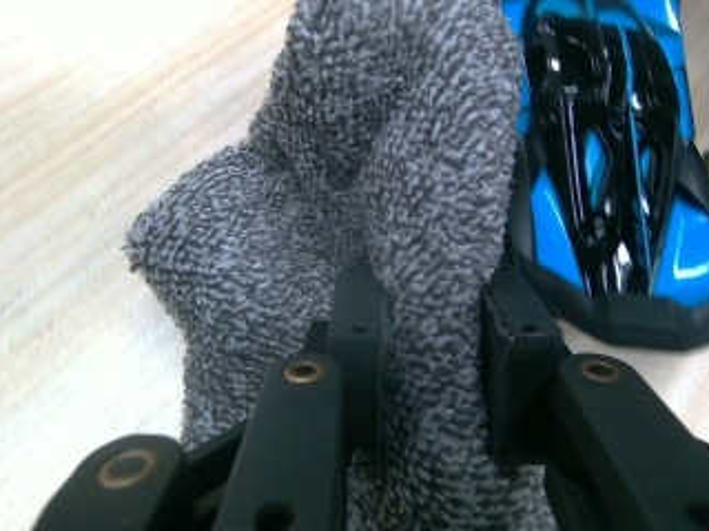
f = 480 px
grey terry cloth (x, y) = <353, 186>
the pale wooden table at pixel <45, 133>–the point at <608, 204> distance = 15 cm
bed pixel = Bed not found
